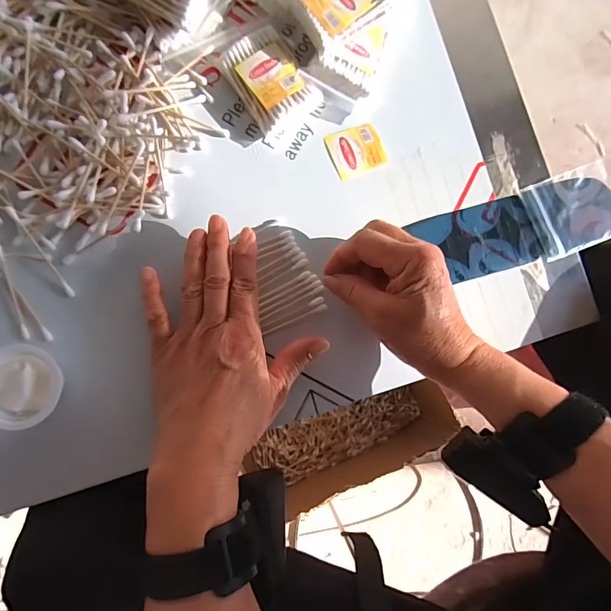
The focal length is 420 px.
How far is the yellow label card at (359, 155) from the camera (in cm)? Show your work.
Opposite edges: (331, 160), (380, 138)
Actual size: about 4.5 cm
Size in the image = sqrt((380 - 331)^2 + (160 - 138)^2) = 54 px
Depth = focal length * actual size / size in the image = 420 * 4.5 / 54 = 35.0 cm
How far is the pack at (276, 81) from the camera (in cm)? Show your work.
Opposite edges: (243, 36), (298, 118)
Actual size: about 8.0 cm
Size in the image = sqrt((298 - 243)^2 + (118 - 36)^2) = 99 px
Depth = focal length * actual size / size in the image = 420 * 8.0 / 99 = 33.9 cm
